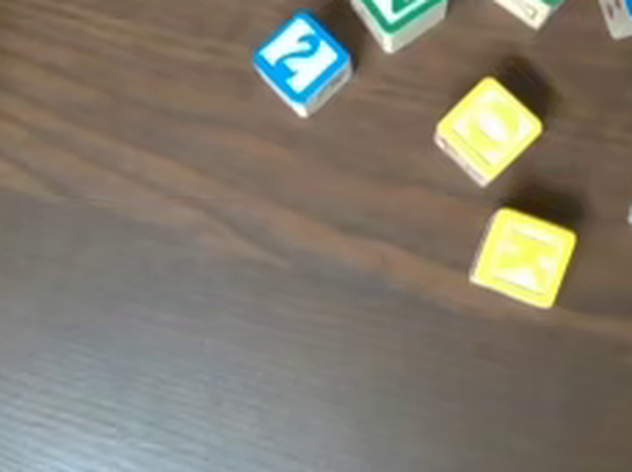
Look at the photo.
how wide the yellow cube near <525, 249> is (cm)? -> 3.1
